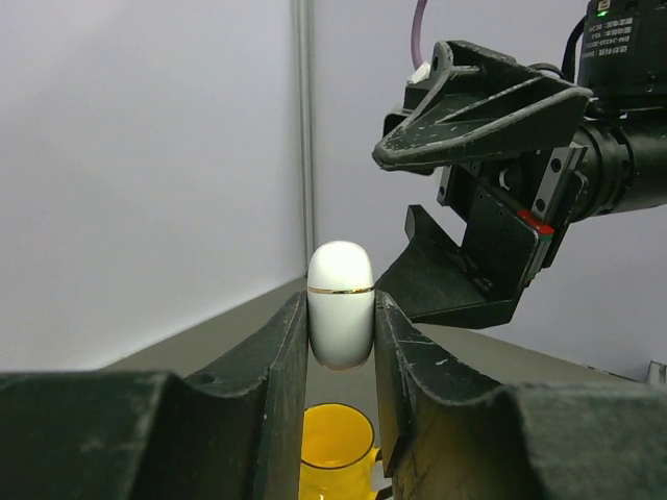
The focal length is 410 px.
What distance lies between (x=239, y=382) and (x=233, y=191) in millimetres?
811

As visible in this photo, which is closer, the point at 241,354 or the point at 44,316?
the point at 241,354

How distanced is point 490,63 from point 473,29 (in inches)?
23.29

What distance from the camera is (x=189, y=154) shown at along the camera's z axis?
748 mm

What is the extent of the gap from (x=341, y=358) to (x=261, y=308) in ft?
2.478

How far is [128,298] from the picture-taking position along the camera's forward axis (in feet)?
2.317

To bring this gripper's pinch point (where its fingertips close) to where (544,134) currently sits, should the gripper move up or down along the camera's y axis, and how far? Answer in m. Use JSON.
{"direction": "up", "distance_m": 0.063}

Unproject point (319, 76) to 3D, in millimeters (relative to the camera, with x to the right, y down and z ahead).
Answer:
(-43, -387, 902)

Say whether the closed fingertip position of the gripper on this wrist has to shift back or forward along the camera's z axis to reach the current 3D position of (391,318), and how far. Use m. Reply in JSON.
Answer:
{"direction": "back", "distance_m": 0.034}

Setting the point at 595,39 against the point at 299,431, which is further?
the point at 595,39

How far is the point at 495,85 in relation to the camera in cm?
18.9

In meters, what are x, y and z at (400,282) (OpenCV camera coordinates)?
(0.032, 0.016, 0.209)

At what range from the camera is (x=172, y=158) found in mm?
723

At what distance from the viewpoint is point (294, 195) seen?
3.232 feet

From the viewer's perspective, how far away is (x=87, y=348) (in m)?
0.665

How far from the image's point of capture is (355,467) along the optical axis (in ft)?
1.234

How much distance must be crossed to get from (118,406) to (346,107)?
0.907 meters

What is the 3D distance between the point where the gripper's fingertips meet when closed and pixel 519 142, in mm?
90

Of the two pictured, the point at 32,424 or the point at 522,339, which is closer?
the point at 32,424

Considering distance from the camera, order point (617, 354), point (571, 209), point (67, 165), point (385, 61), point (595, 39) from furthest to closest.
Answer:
point (385, 61) > point (617, 354) > point (67, 165) > point (595, 39) > point (571, 209)

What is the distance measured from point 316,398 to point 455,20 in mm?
666

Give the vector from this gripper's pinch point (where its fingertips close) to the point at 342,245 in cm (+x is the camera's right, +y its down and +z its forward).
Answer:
(0.0, -2.1, -1.1)

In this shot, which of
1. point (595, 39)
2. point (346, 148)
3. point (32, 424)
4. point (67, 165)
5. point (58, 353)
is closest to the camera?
point (32, 424)

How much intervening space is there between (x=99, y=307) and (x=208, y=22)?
21.03 inches

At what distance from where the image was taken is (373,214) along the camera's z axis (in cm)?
90.9

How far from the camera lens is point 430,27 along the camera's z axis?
0.727 m

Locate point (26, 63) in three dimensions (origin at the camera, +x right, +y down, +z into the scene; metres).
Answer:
(-0.414, -0.249, 0.534)
